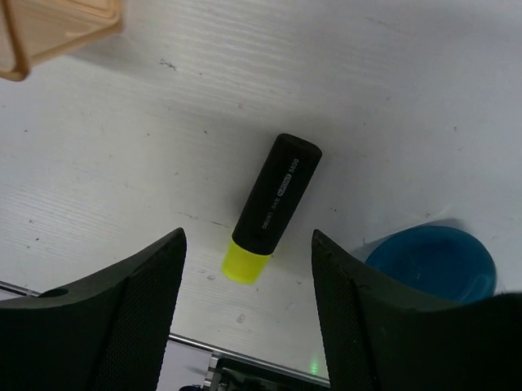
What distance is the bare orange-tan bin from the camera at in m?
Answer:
It's about 0.149 metres away.
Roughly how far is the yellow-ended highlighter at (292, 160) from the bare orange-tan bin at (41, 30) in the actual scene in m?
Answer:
0.134 metres
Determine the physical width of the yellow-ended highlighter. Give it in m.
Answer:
I'd say 0.026 metres.
